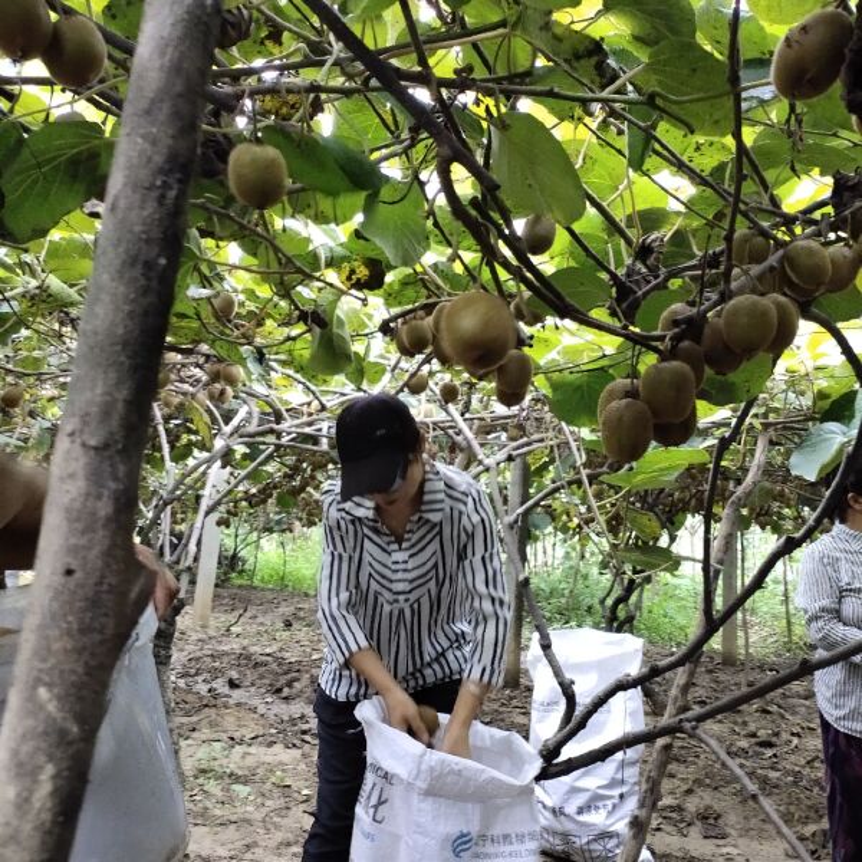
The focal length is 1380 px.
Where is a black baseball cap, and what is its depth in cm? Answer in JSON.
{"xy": [374, 444], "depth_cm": 276.2}
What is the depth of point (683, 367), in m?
1.884
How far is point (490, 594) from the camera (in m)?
2.914
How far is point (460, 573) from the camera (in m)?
3.001
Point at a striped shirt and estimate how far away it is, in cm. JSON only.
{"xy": [413, 588], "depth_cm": 297.9}
